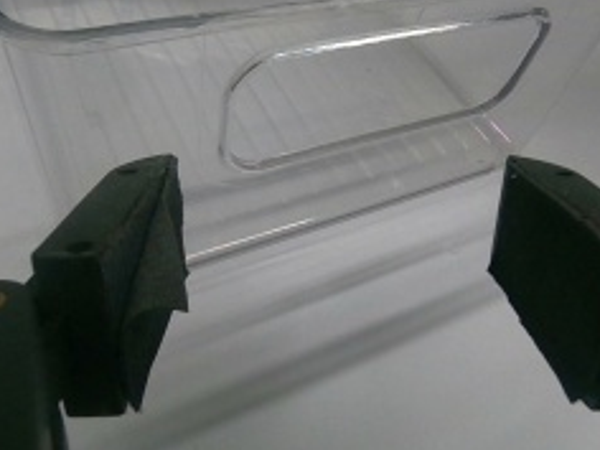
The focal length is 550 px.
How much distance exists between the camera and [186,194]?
169mm

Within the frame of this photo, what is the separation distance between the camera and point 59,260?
0.238 ft

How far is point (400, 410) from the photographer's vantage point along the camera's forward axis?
144 mm

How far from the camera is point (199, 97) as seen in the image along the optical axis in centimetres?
19.2

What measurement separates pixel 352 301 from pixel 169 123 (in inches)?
3.29

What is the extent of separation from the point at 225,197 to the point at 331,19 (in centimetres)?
7.7

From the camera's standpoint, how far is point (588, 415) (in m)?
0.15

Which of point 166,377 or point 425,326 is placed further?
point 425,326

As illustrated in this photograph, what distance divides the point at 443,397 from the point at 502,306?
3.7cm

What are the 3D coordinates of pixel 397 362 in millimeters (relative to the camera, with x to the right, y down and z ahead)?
(27, 38, 151)

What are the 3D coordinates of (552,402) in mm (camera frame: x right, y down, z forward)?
(71, 50, 153)

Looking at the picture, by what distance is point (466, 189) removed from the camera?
0.627 feet

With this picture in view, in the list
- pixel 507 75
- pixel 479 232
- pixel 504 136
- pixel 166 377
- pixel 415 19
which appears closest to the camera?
pixel 415 19

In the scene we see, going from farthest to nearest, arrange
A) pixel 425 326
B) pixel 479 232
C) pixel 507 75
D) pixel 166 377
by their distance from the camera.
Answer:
1. pixel 507 75
2. pixel 479 232
3. pixel 425 326
4. pixel 166 377

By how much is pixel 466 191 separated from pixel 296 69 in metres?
0.08

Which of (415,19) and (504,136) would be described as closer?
(415,19)

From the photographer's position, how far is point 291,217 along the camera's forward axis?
17.1cm

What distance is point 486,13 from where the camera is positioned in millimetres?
127

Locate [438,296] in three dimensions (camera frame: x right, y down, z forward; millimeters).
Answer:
(42, 22, 166)

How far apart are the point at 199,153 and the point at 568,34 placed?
0.14 metres

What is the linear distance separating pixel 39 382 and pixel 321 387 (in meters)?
0.09

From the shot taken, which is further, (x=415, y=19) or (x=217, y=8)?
(x=217, y=8)

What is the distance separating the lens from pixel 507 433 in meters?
0.14
